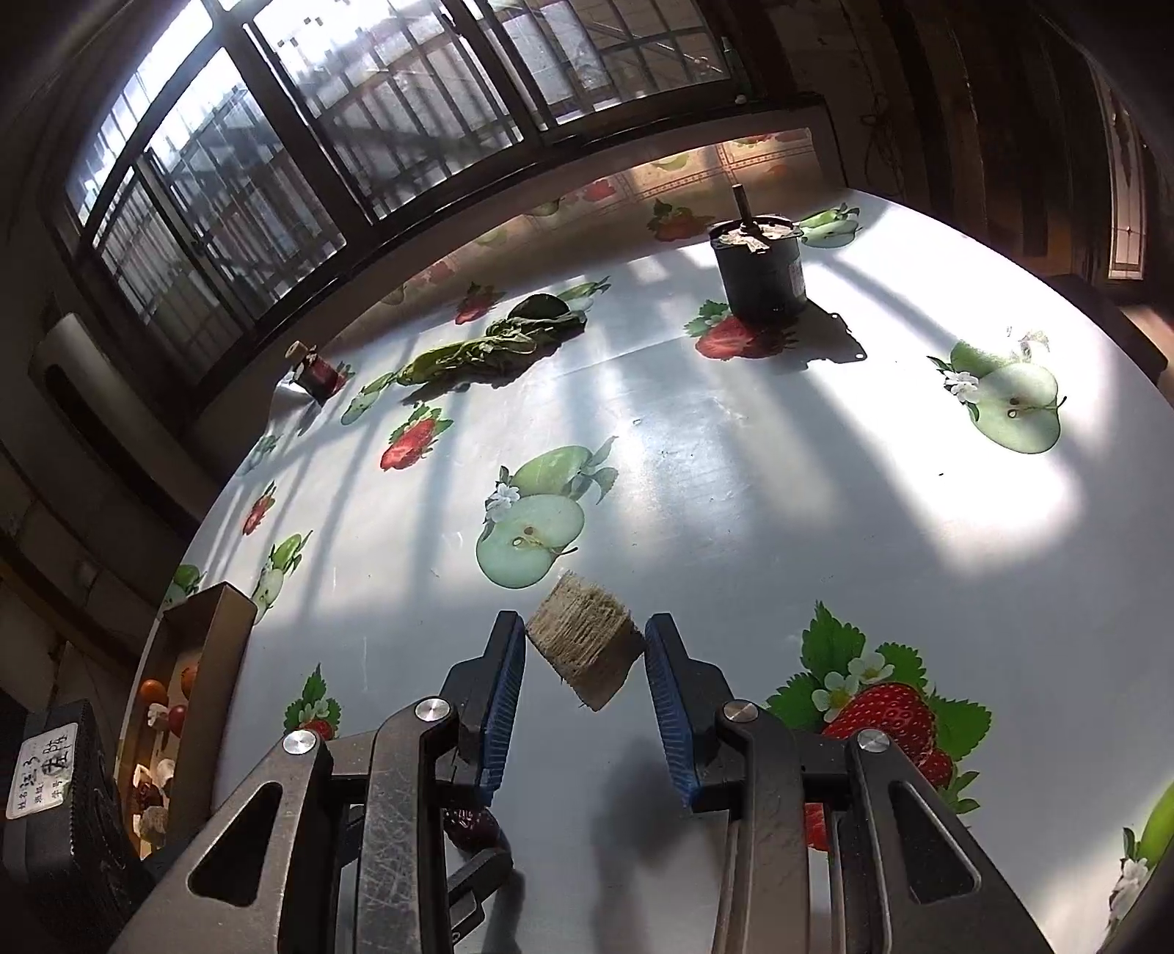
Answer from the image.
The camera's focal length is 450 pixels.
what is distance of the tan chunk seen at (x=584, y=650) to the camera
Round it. approx. 11 cm
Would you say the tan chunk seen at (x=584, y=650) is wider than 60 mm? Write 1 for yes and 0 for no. 0
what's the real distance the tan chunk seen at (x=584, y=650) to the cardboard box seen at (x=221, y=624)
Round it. approx. 32 cm
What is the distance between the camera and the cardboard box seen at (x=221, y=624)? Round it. approx. 26 cm
